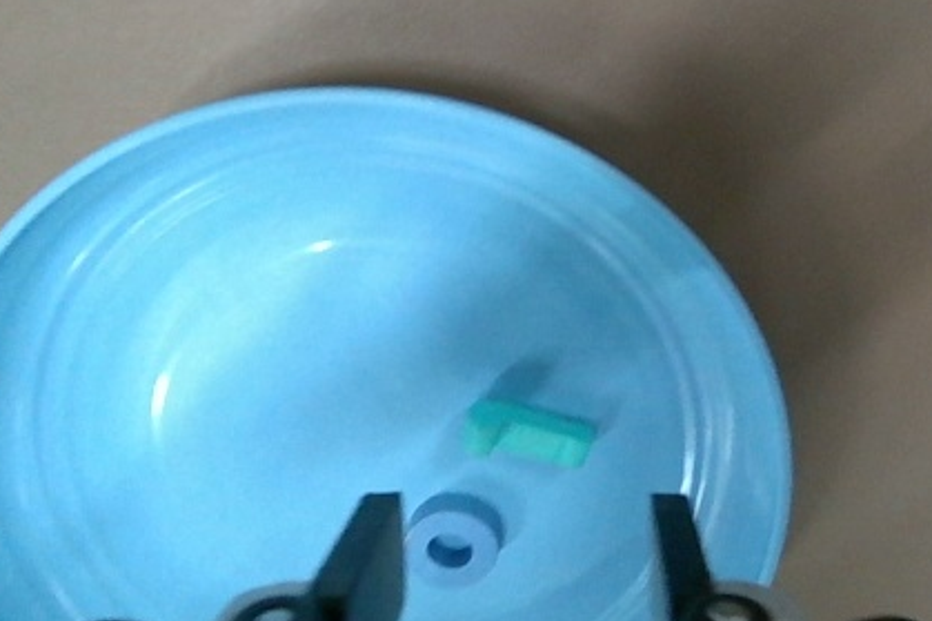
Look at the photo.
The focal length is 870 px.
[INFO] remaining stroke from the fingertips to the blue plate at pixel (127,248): 3 centimeters.
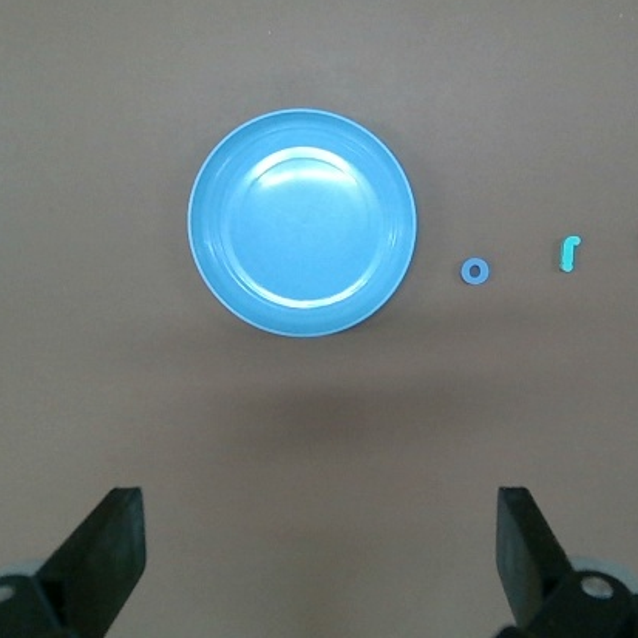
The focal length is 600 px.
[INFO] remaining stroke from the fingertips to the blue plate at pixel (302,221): 38 centimeters.
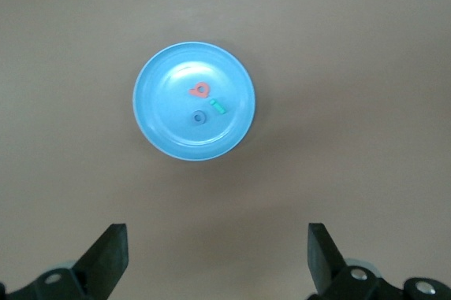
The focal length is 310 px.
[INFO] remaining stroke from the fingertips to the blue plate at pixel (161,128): 36 centimeters.
